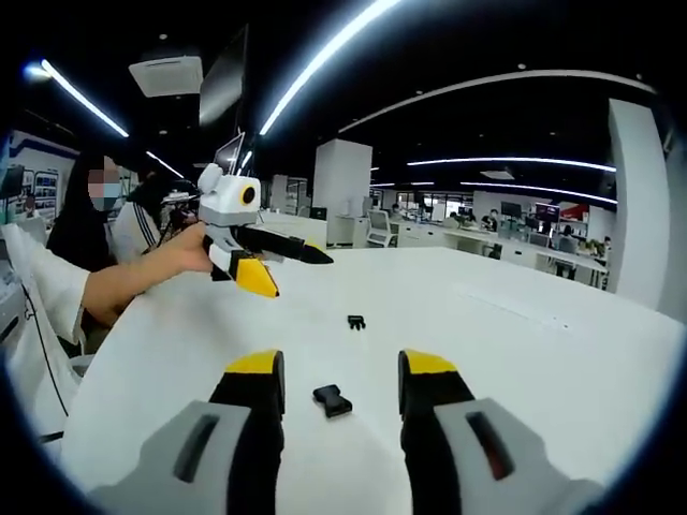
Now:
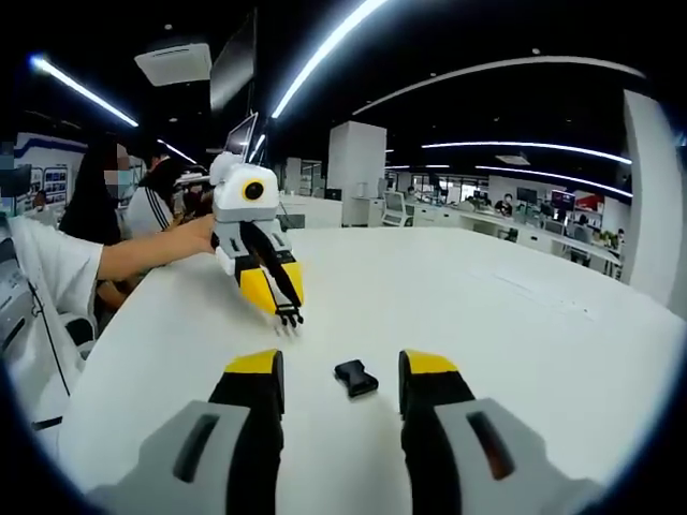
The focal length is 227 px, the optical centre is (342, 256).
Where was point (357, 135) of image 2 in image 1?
[343, 153]
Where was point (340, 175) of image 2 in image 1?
[326, 193]
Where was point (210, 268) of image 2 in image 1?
[196, 290]
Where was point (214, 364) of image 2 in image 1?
[201, 384]
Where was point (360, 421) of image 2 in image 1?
[339, 438]
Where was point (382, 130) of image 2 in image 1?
[368, 148]
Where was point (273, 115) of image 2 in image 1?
[260, 132]
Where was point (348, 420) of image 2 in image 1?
[327, 437]
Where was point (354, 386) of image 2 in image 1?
[331, 408]
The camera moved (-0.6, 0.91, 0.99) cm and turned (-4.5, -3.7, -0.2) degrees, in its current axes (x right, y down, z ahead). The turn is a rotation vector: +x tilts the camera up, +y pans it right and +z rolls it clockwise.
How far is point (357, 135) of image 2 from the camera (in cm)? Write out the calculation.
Same point in image 1: (343, 153)
Lens distortion: too large to triangulate
Depth by eye: about 447.5 cm
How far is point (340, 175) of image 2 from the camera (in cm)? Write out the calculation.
Same point in image 1: (326, 193)
Lens distortion: small
Corrected for the turn = (326, 193) rotated by (4.5, 3.7, 0.2) degrees = (341, 173)
Disparity in y = 173 - 175 = -2 px, too small to triangulate
Depth by eye: about 475.9 cm
